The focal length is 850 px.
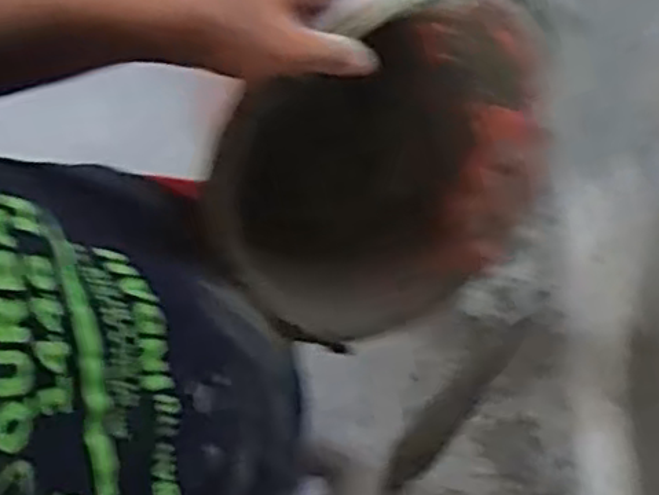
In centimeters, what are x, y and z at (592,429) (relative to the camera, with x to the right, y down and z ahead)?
(43.8, 30.4, 140.2)

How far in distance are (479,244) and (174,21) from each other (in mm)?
326

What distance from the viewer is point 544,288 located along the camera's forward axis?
4.935 feet

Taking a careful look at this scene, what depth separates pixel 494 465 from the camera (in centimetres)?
146.0

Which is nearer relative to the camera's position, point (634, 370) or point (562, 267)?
point (634, 370)

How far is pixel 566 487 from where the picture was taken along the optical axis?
1409mm

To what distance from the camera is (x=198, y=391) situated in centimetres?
47.4

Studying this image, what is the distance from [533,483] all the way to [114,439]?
3.812 ft

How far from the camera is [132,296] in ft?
1.463

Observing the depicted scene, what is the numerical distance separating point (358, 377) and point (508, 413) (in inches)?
10.86

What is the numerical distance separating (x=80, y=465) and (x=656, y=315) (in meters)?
0.766

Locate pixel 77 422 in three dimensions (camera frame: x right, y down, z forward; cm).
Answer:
(-10.9, 7.6, 38.1)

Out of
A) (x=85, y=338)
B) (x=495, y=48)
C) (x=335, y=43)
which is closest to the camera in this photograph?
(x=85, y=338)

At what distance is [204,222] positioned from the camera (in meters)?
0.651

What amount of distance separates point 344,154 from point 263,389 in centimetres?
27.9

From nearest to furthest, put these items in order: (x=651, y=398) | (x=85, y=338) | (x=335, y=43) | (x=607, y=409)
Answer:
(x=85, y=338) → (x=335, y=43) → (x=651, y=398) → (x=607, y=409)

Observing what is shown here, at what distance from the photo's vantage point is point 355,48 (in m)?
0.517

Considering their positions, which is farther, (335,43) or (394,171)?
(394,171)

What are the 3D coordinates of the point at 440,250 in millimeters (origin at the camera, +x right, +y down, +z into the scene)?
(94, 3, 709)

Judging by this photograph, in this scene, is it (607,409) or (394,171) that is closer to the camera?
(394,171)

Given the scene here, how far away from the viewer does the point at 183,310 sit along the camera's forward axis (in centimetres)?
49.0

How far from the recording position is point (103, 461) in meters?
0.394

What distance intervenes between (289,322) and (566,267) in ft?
3.096
